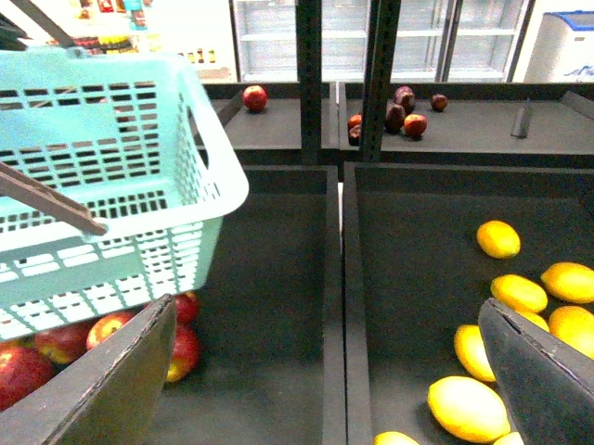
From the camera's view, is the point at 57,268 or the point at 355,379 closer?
the point at 57,268

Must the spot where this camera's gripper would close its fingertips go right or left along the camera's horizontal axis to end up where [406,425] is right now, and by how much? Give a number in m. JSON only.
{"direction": "right", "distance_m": 0.123}

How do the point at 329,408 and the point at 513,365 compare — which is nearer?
the point at 513,365

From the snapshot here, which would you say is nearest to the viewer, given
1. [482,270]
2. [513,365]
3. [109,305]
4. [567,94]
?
[513,365]

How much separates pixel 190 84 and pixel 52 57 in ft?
0.53

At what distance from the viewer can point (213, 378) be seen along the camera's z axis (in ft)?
1.62

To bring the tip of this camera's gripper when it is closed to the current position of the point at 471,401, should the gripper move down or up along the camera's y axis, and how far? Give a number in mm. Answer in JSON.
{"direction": "down", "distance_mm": 177}

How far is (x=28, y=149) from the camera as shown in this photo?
486 mm

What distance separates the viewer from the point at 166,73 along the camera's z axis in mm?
470

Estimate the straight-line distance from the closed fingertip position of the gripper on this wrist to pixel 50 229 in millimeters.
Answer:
248

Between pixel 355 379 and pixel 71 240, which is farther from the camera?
pixel 355 379

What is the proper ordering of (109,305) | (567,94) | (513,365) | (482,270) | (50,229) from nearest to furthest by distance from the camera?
(513,365) → (50,229) → (109,305) → (482,270) → (567,94)

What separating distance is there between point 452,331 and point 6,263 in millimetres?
558

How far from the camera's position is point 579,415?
0.226ft

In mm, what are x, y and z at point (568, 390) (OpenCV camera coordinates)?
(53, 32, 71)

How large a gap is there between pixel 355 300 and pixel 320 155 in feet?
1.70

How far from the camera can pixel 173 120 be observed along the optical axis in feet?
1.68

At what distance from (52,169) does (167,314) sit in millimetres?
509

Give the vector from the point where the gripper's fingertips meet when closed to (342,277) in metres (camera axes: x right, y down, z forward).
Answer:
(0.066, 0.061, 0.512)

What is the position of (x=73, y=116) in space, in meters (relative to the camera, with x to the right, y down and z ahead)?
(-0.287, -0.142, 0.470)

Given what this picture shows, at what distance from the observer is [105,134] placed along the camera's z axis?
49.7 centimetres

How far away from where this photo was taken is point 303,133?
905 mm

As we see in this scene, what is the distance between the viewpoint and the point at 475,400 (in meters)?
0.42

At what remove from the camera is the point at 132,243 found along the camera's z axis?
1.037ft

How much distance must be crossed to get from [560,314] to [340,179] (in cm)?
59.4

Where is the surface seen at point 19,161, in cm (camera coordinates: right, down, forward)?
(-36.1, -8.5, 47.4)

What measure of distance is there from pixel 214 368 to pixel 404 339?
27.7 cm
